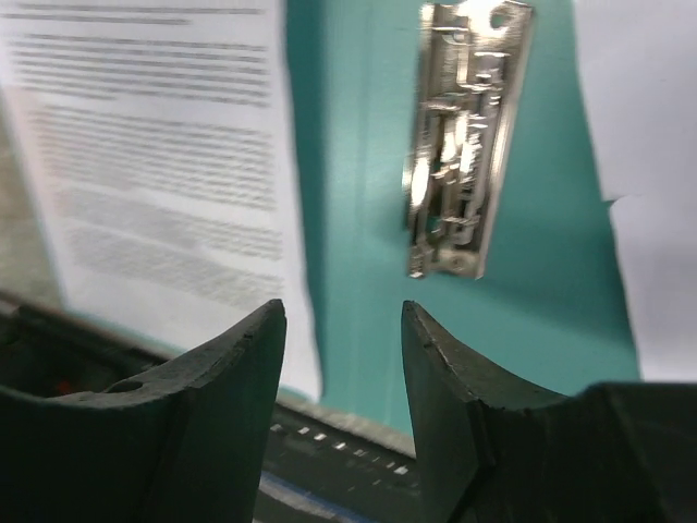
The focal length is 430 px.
the spot at (456, 160) range from camera	0.16 metres
3D distance between the spot at (437, 112) and the spot at (133, 129)	0.16 metres
more remote of the spot at (171, 505) and the spot at (133, 129)	The spot at (133, 129)
